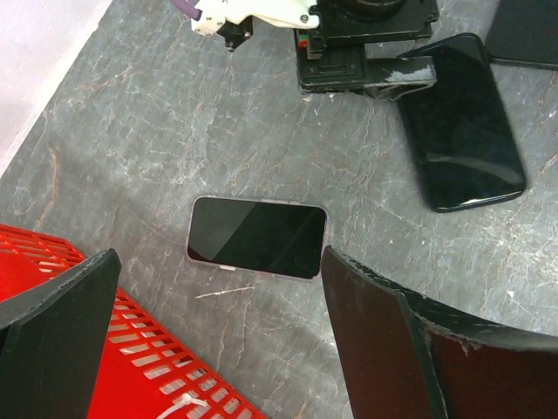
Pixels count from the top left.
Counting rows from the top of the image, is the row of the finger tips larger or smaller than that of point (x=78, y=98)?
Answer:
larger
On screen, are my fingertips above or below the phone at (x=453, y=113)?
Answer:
below
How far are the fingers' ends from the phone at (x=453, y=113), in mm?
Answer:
approx 289 mm
